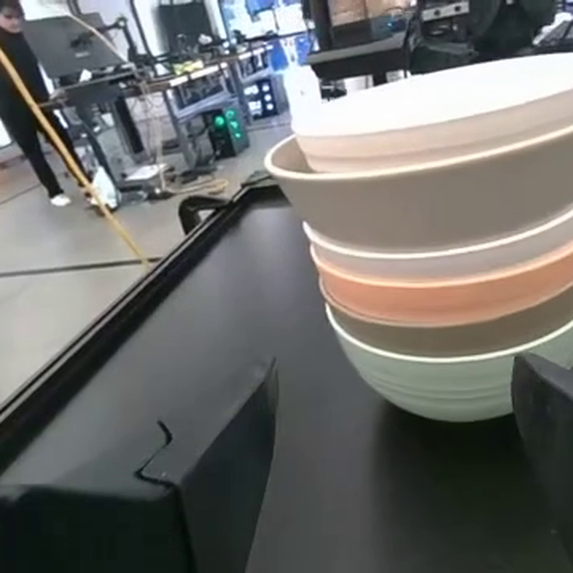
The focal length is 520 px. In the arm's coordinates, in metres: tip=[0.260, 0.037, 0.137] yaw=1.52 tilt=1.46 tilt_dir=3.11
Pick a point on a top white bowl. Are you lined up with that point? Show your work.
Top white bowl: at (459, 96)
Spot straight below the gripper: below the image
Offset right in the image ≈ 0.054 m
Offset up in the image ≈ 0.206 m
Image right, in the arm's axes = (cos(yaw), sin(yaw)) = (cos(1.52), sin(1.52)) = (0.051, 0.999)
Image up, in the arm's axes = (-sin(yaw), cos(yaw)) = (-0.999, 0.051)
Move = offset right · image right + offset up · image up = 0.054 · (0.051, 0.999) + 0.206 · (-0.999, 0.051) = (-0.203, 0.064) m
Goal = tip + move = (0.260, 0.037) + (-0.203, 0.064) = (0.057, 0.101) m
Length of the move = √((-0.203)² + 0.064²) = 0.213 m
Lined up (within 0.02 m)? 0.213 ≥ 0.02, so no
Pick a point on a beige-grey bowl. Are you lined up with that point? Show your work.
Beige-grey bowl: at (443, 191)
Spot straight below the gripper: below the image
Offset right in the image ≈ 0.026 m
Offset up in the image ≈ 0.097 m
Image right, in the arm's axes = (cos(yaw), sin(yaw)) = (cos(1.52), sin(1.52)) = (0.051, 0.999)
Image up, in the arm's axes = (-sin(yaw), cos(yaw)) = (-0.999, 0.051)
Move = offset right · image right + offset up · image up = 0.026 · (0.051, 0.999) + 0.097 · (-0.999, 0.051) = (-0.096, 0.031) m
Goal = tip + move = (0.260, 0.037) + (-0.096, 0.031) = (0.164, 0.068) m
Length of the move = √((-0.096)² + 0.031²) = 0.101 m
Lined up (within 0.02 m)? 0.101 ≥ 0.02, so no
